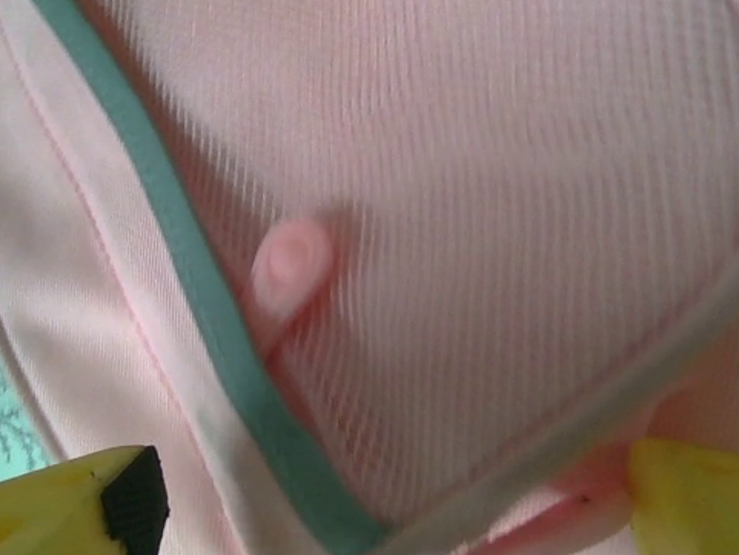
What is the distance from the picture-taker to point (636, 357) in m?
0.089

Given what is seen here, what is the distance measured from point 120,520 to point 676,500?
7.6 cm

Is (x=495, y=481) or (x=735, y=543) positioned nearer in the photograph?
(x=735, y=543)

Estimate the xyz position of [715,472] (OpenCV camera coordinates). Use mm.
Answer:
(45, 25, 78)

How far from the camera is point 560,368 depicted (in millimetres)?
93

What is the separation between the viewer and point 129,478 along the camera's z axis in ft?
0.289

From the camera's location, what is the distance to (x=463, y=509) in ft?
0.320

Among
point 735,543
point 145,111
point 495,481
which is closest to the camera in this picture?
point 735,543

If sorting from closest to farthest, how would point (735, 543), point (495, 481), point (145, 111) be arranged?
point (735, 543)
point (495, 481)
point (145, 111)

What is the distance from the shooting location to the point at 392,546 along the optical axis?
10.1cm

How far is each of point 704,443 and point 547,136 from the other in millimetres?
55

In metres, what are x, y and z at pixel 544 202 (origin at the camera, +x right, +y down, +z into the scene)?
(0.028, -0.012, 0.096)

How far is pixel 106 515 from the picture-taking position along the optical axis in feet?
0.270

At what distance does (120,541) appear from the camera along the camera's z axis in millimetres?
86

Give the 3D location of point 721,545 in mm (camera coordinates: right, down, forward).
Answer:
(42, 31, 71)

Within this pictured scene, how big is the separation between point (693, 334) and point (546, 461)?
29mm

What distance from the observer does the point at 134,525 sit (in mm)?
90

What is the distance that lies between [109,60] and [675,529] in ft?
0.451

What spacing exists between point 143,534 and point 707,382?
0.090 meters

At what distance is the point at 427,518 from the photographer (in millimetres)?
100

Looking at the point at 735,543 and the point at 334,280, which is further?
the point at 334,280
